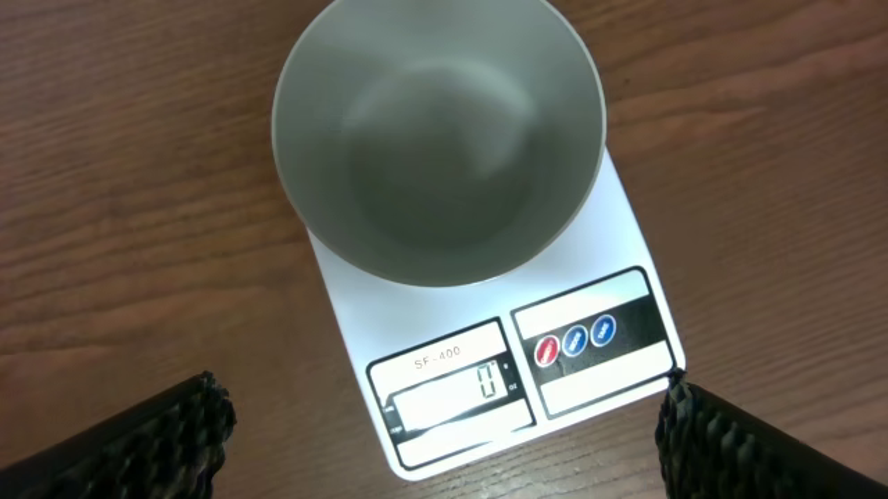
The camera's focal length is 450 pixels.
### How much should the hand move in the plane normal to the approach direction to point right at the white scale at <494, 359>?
2.3 centimeters to the right / 6.9 centimeters down

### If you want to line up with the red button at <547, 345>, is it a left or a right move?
Right

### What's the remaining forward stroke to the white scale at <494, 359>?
About 9.9 centimeters

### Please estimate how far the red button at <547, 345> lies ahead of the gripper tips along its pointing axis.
About 10.2 centimeters

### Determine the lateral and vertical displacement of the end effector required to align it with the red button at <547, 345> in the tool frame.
4.8 centimeters to the right / 6.3 centimeters down

